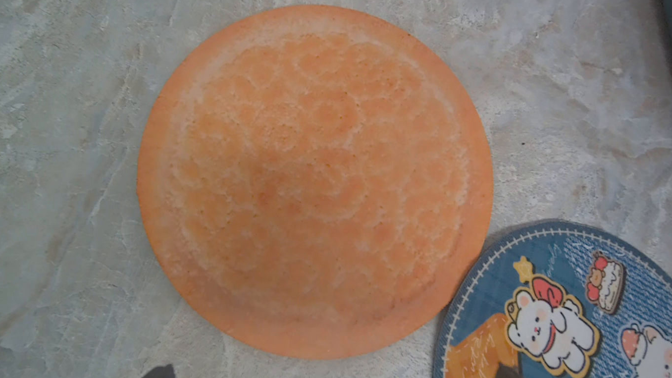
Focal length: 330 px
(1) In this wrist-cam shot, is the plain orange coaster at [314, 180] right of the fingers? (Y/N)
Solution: N
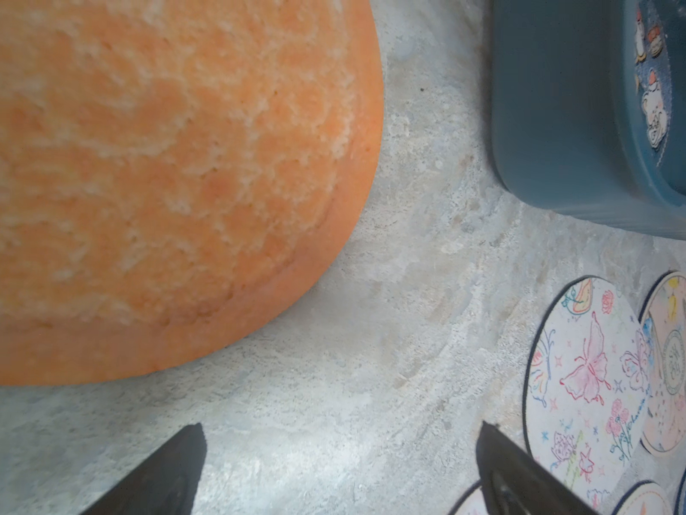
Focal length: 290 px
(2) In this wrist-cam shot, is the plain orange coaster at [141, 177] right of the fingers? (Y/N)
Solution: N
